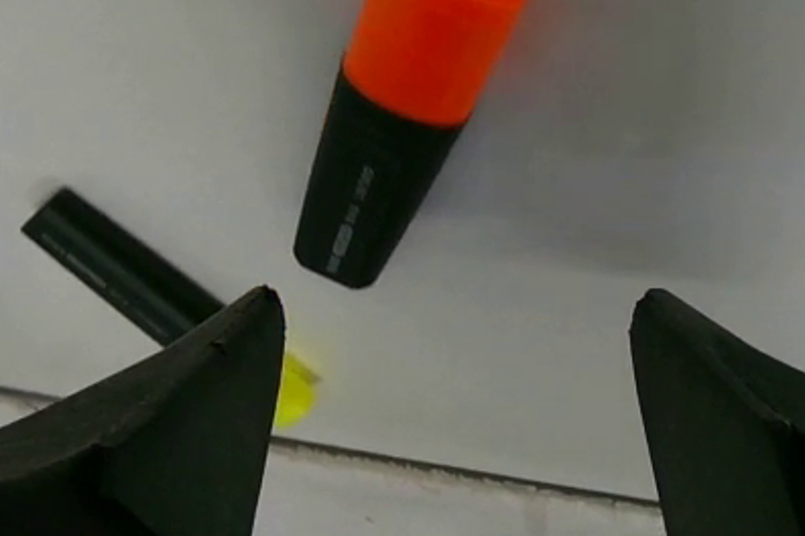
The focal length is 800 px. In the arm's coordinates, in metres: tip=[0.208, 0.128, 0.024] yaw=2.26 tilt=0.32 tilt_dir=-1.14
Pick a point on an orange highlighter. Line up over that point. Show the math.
Orange highlighter: at (407, 106)
Going straight down, the gripper lands at: (512, 164)
Error right in the picture ≈ -0.017 m
Error up in the picture ≈ 0.025 m
Picture right, in the arm's axes = (cos(yaw), sin(yaw)) = (cos(2.26), sin(2.26)) = (-0.636, 0.772)
Picture up, in the arm's axes = (-sin(yaw), cos(yaw)) = (-0.772, -0.636)
Move = error right × picture right + error up × picture up = -0.017 × (-0.636, 0.772) + 0.025 × (-0.772, -0.636) = (-0.008, -0.029) m
New position = tip + move = (0.208, 0.128) + (-0.008, -0.029) = (0.200, 0.099) m
Distance to move = √((-0.008)² + (-0.029)²) = 0.030 m
Already lined up (within 0.02 m)? 0.030 ≥ 0.02, so no
